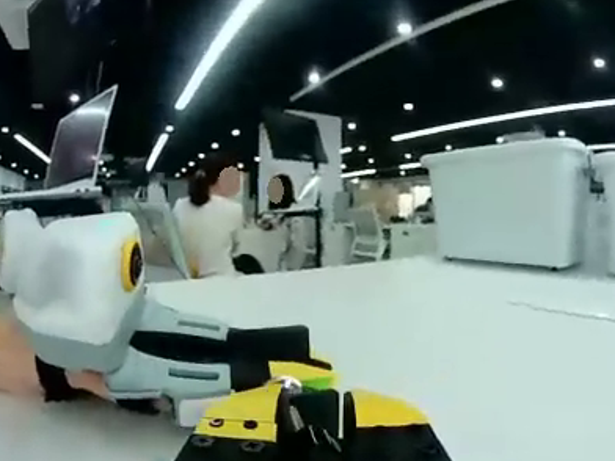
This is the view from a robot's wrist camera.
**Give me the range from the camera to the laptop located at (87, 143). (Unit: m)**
Close to 0.634 metres.

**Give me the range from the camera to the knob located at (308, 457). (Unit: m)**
Close to 0.085 metres.

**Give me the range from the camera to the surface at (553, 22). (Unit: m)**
Close to 2.161 metres.

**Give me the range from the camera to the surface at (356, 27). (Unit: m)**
Close to 2.992 metres.

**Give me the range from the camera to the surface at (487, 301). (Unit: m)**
Close to 0.397 metres.

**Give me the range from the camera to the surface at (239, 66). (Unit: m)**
Close to 3.779 metres.

